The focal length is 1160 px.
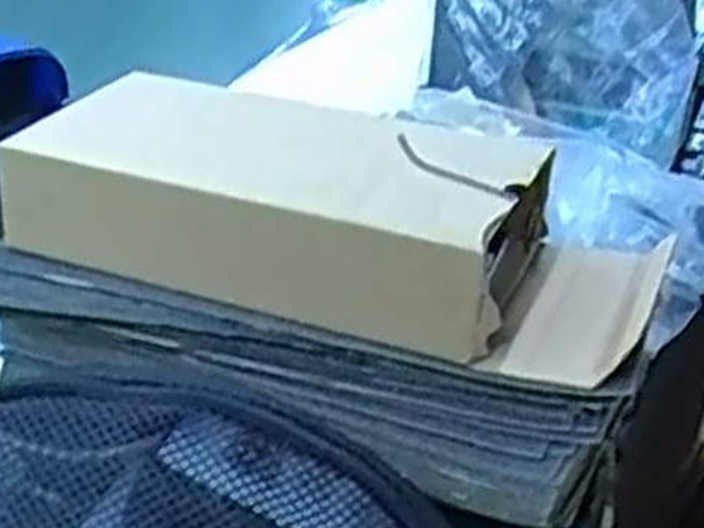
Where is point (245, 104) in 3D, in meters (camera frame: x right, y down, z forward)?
(-0.055, -0.082, 0.607)

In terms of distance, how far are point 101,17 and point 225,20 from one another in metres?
0.196

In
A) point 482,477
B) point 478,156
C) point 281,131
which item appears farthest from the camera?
point 281,131

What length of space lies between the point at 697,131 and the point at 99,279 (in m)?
0.567

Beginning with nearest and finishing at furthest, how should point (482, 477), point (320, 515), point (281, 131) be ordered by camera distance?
point (320, 515), point (482, 477), point (281, 131)

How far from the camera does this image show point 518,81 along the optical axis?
812mm

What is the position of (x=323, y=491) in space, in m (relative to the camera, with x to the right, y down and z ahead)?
(-0.010, 0.084, 0.427)

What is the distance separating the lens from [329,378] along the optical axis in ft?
1.679

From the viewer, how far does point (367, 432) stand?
0.506 m

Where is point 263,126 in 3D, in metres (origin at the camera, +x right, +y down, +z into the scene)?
(-0.046, -0.071, 0.605)

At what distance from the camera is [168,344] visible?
52.6 centimetres

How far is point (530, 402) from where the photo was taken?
1.596ft

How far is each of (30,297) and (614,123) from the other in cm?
46.2

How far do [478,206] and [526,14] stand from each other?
14.29 inches

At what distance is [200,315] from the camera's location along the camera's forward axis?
516 millimetres

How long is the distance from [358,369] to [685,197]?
0.267 m

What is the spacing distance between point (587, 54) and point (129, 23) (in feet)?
2.691

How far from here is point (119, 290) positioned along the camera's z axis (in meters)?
0.524

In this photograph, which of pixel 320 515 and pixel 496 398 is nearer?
pixel 320 515

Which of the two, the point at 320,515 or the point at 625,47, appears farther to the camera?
the point at 625,47

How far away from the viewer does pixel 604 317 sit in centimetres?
54.6

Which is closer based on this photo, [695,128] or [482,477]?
[482,477]

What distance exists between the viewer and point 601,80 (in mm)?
842
